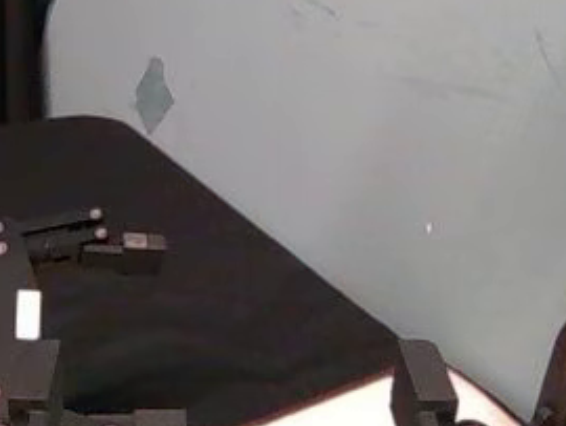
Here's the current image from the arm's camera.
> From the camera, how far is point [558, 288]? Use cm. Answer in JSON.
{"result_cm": 45.1}
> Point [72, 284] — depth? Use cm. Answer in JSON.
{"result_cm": 54.0}
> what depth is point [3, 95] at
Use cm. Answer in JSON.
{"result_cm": 84.1}
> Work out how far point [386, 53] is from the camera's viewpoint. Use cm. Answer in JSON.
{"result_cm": 51.0}
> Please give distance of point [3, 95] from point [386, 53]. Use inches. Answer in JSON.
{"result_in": 19.2}
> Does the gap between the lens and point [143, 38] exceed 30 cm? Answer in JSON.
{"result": true}
